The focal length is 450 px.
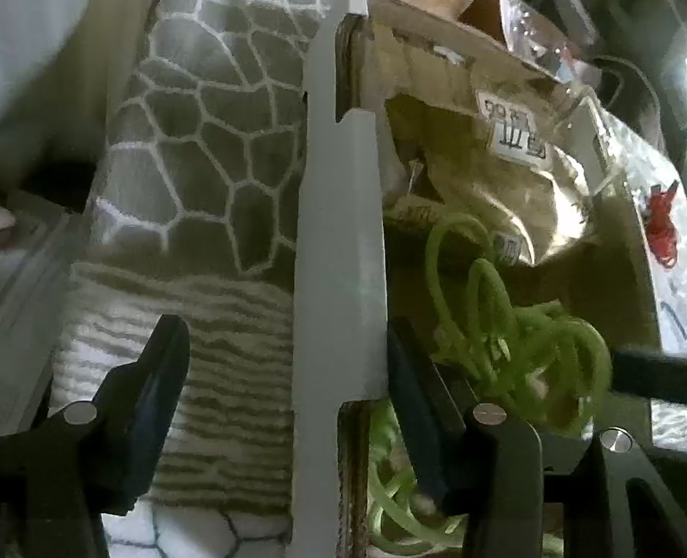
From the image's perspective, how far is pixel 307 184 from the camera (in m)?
0.18

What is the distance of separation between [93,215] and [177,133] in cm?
5.2

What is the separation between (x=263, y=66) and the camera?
0.21 meters

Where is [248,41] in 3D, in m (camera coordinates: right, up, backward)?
(-0.047, 0.123, -0.208)

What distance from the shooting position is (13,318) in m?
0.34

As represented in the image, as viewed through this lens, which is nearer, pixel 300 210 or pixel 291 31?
pixel 300 210

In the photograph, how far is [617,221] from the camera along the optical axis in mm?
193

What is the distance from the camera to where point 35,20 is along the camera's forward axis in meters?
0.24

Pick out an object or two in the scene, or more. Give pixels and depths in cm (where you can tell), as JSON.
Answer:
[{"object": "tangled lime-green cord", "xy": [512, 325]}, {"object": "crinkled gold-tan plastic bag", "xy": [522, 186], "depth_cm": 18.1}, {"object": "open brown cardboard box", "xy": [441, 70], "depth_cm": 17.6}]

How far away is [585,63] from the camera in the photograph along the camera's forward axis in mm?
767

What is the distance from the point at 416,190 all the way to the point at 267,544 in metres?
0.14

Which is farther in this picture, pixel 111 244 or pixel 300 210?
pixel 300 210

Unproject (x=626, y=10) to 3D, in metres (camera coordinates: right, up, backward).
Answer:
(0.730, 0.607, -0.802)

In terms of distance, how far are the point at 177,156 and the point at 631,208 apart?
216 mm

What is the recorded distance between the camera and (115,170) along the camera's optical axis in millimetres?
161

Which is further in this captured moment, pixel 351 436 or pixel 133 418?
pixel 351 436

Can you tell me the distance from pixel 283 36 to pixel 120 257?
0.490ft

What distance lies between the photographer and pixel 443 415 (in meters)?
0.09
